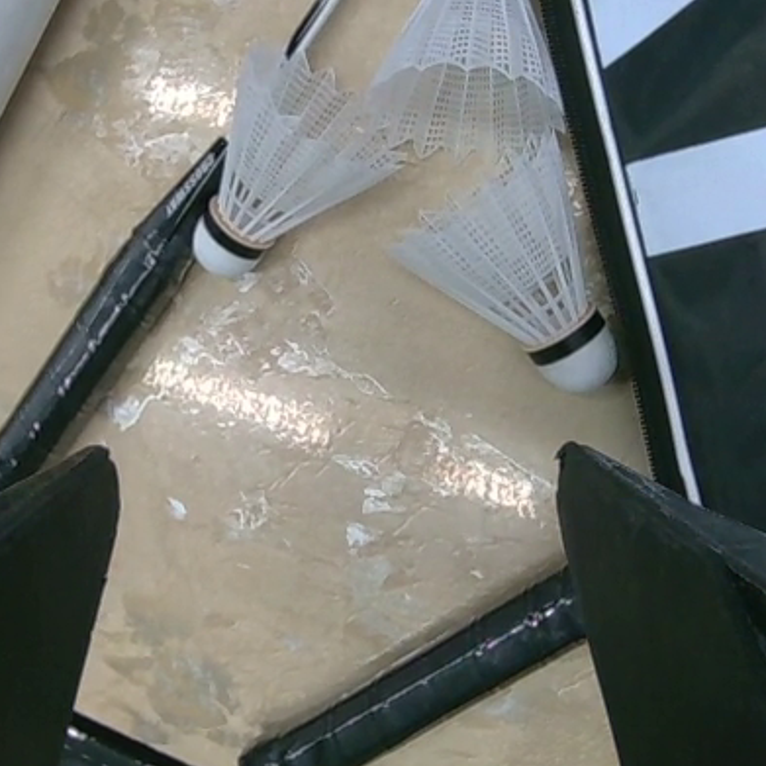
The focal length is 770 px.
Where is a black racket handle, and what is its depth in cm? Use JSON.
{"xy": [298, 763], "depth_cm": 28.3}
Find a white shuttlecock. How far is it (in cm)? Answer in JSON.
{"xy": [308, 149], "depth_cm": 23.2}
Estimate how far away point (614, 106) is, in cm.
22.5
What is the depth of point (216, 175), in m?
0.28
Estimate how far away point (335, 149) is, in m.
0.23
